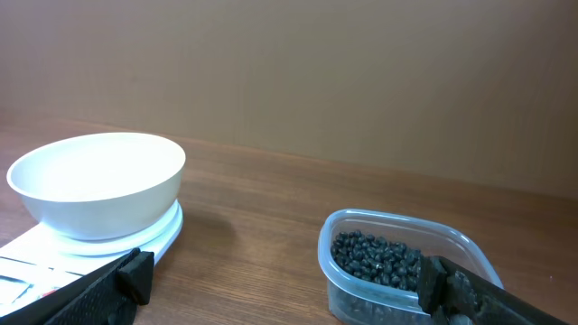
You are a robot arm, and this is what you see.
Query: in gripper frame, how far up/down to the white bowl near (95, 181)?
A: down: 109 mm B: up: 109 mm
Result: A: down: 109 mm
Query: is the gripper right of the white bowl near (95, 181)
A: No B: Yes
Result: B: Yes
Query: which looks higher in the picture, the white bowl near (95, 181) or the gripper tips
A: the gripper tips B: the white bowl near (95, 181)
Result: B: the white bowl near (95, 181)
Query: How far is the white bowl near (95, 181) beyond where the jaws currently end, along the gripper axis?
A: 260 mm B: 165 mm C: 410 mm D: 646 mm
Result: A: 260 mm
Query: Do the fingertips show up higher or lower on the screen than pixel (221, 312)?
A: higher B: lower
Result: A: higher
